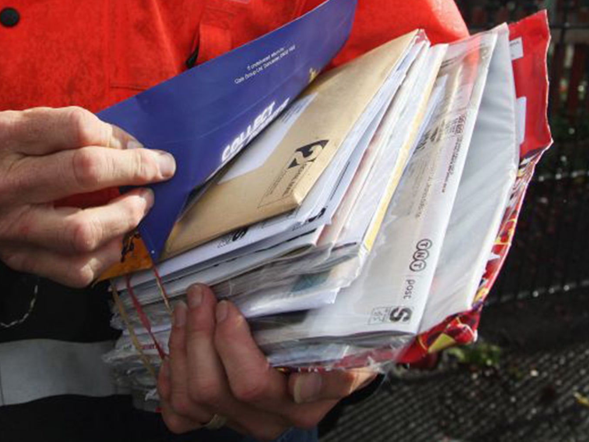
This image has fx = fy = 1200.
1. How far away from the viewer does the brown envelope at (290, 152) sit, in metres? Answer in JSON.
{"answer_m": 0.60}
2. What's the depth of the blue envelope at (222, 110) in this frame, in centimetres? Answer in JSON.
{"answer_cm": 60}
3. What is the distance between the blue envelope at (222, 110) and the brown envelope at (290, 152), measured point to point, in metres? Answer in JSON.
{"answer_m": 0.04}
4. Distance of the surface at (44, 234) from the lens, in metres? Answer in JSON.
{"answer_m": 0.57}
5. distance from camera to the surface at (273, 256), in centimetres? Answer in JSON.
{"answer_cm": 57}
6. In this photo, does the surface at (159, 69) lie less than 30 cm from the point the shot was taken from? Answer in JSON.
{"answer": false}
